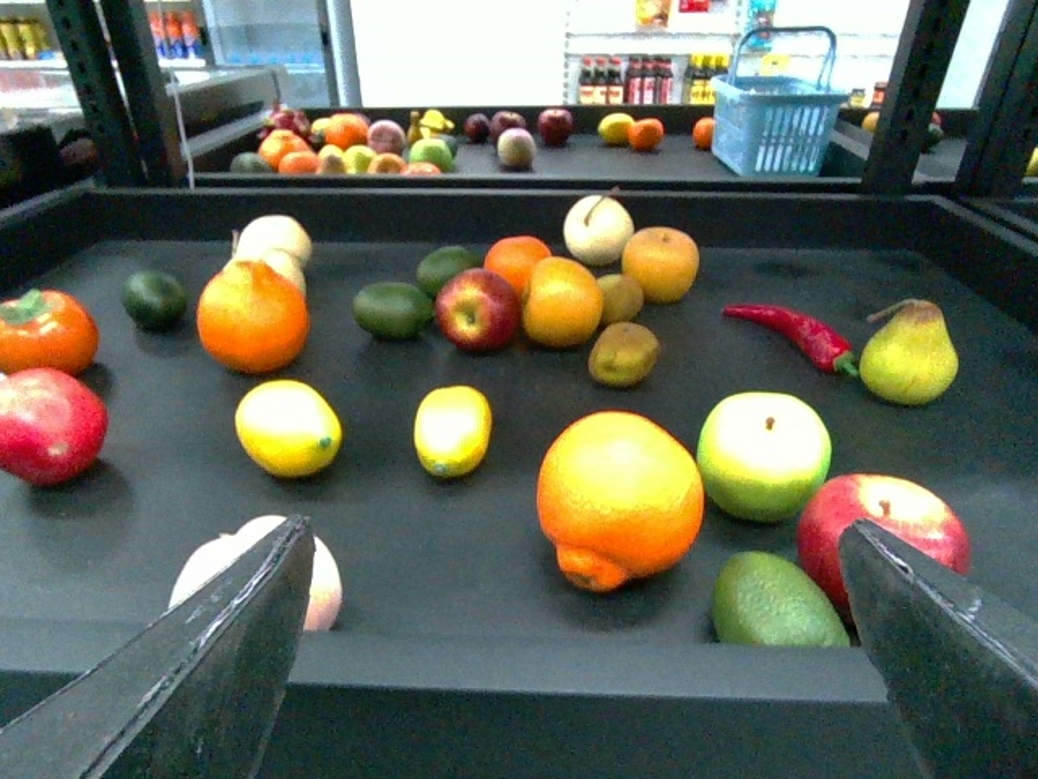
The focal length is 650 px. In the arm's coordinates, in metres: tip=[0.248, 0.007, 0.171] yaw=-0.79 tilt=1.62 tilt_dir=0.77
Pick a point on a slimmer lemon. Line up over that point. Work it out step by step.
Slimmer lemon: at (453, 429)
Where the gripper would land: below the image
Gap right in the image ≈ -0.060 m
Gap up in the image ≈ 0.331 m
Image right, in the arm's axes = (cos(yaw), sin(yaw)) = (cos(-0.79), sin(-0.79)) = (0.704, -0.710)
Image up, in the arm's axes = (-sin(yaw), cos(yaw)) = (0.710, 0.704)
Move = gap right * image right + gap up * image up = -0.060 * (0.704, -0.710) + 0.331 * (0.710, 0.704) = (0.193, 0.276) m
New position = tip + move = (0.248, 0.007) + (0.193, 0.276) = (0.441, 0.283) m
Length of the move = sqrt(0.193^2 + 0.276^2) = 0.337 m
Lined up before the move (within 0.02 m)? 0.337 >= 0.02, so no
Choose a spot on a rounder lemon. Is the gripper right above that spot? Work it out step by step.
Rounder lemon: at (286, 429)
Where the gripper would land: below the image
Gap right in the image ≈ -0.175 m
Gap up in the image ≈ 0.312 m
Image right, in the arm's axes = (cos(yaw), sin(yaw)) = (cos(-0.79), sin(-0.79)) = (0.704, -0.710)
Image up, in the arm's axes = (-sin(yaw), cos(yaw)) = (0.710, 0.704)
Move = gap right * image right + gap up * image up = -0.175 * (0.704, -0.710) + 0.312 * (0.710, 0.704) = (0.098, 0.344) m
New position = tip + move = (0.248, 0.007) + (0.098, 0.344) = (0.346, 0.351) m
Length of the move = sqrt(0.098^2 + 0.344^2) = 0.358 m
Lined up (within 0.02 m)? 0.358 >= 0.02, so no
